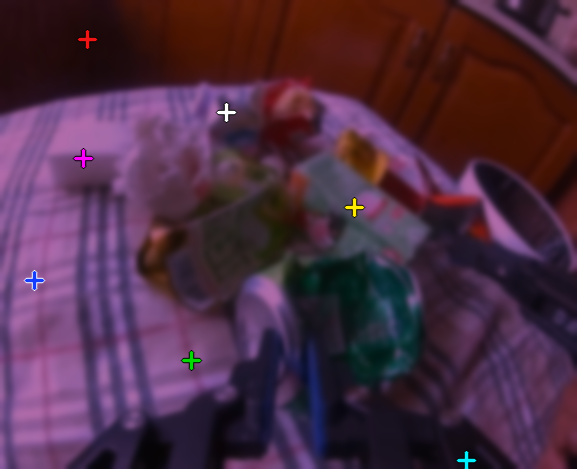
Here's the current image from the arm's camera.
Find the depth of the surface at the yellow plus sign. approximately 16.3 cm
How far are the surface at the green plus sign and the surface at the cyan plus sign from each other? approximately 12.1 cm
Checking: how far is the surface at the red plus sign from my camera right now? approximately 91.6 cm
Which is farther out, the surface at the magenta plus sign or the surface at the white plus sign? the surface at the white plus sign
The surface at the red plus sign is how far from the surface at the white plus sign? approximately 137.4 cm
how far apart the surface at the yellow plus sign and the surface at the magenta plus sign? approximately 17.6 cm
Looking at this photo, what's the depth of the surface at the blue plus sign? approximately 12.7 cm
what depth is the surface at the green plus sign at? approximately 12.9 cm
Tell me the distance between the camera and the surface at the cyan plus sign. approximately 4.4 cm
